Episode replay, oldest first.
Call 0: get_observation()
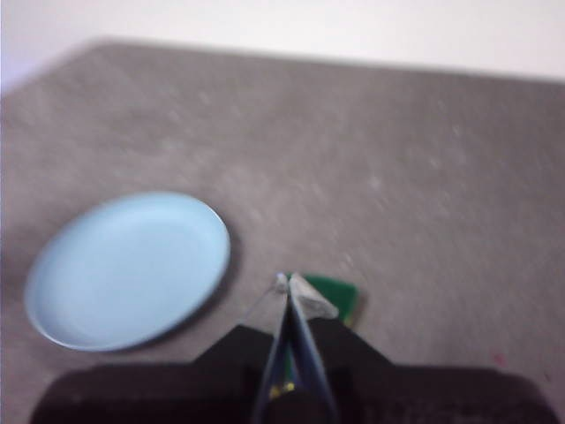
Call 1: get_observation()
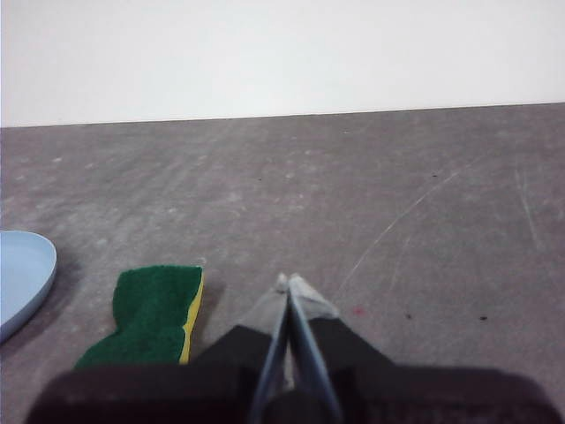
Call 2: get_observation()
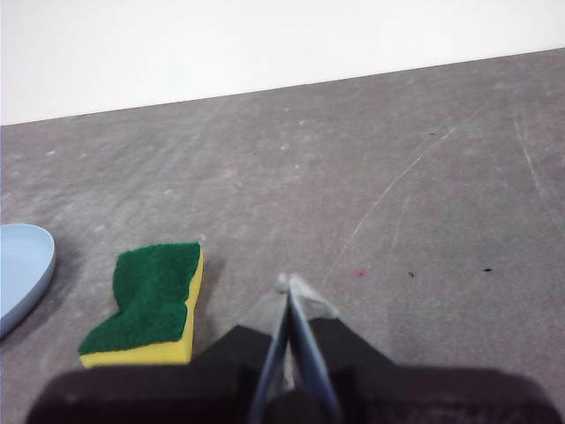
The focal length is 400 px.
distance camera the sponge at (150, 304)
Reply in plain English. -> The scene depth at the sponge at (150, 304) is 27.3 centimetres.
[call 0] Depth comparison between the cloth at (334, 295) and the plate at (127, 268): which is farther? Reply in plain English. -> Out of the cloth at (334, 295) and the plate at (127, 268), the one further from the camera is the plate.
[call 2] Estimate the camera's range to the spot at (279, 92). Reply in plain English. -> The range from the camera to the spot at (279, 92) is 75.0 centimetres.
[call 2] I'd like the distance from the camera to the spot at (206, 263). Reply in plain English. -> The scene depth at the spot at (206, 263) is 35.3 centimetres.
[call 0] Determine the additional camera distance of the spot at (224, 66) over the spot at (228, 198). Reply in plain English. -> Relative to the spot at (228, 198), the spot at (224, 66) is further back by 28.8 centimetres.
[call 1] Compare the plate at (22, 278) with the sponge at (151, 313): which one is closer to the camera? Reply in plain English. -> Of the plate at (22, 278) and the sponge at (151, 313), the one in front from the camera's view is the sponge.
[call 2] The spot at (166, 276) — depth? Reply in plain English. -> The camera is separated from the spot at (166, 276) by 29.7 centimetres.
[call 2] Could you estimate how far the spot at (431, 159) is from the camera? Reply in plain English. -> The estimated depth of the spot at (431, 159) from the camera is 43.4 centimetres.
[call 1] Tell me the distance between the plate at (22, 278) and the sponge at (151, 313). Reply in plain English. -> The actual distance between the plate at (22, 278) and the sponge at (151, 313) is close to 17.9 centimetres.
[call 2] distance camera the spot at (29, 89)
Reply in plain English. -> Seen from the camera, the spot at (29, 89) lies at a depth of 83.2 centimetres.
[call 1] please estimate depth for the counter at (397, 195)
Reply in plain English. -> Measured from the camera, the counter at (397, 195) is 46.6 centimetres away.
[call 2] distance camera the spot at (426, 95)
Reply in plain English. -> The spot at (426, 95) is at a depth of 60.6 centimetres.
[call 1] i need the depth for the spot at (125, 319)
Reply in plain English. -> Judging by eye, the spot at (125, 319) is 29.5 centimetres from the camera.
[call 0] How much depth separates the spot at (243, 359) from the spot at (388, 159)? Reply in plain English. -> Behind the spot at (243, 359), at a greater camera distance, sits the spot at (388, 159), by 46.2 centimetres.
